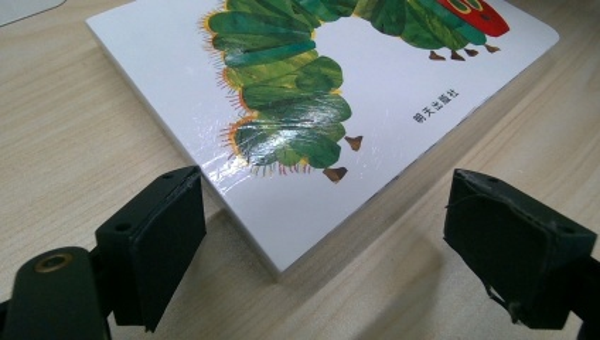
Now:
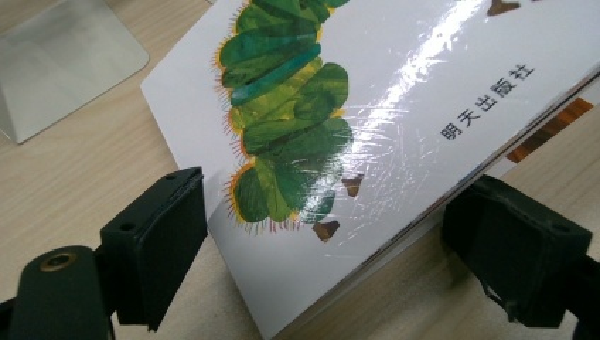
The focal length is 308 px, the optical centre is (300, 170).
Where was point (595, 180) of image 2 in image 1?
[505, 155]
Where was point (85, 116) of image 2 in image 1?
out of view
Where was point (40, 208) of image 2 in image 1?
out of view
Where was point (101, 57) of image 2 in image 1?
out of view
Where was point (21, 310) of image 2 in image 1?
on the gripper
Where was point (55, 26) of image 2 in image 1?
out of view
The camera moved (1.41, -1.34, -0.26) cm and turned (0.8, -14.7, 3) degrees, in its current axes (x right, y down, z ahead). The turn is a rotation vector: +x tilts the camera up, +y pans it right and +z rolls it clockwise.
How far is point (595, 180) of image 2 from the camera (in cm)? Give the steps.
In image 1: (505, 155)
Lens distortion: small
With the camera's turn undone = (505, 155) rotated by (-0.8, 14.7, -3) degrees = (645, 140)
Parallax in x = 645 - 595 = 50 px
Pixels from centre = 645 - 300 = 345 px
Depth = (focal length · move right - pixels from centre · move ahead) / parallax = (308 · 1.41 - 345 · (-0.26)) / 50 = (434.28 - (-89.7)) / 50 = 523.98 / 50 = 10.5 cm
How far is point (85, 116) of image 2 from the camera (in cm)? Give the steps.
In image 1: out of view, so can't triangulate
Depth by eye ≈ 16.7 cm
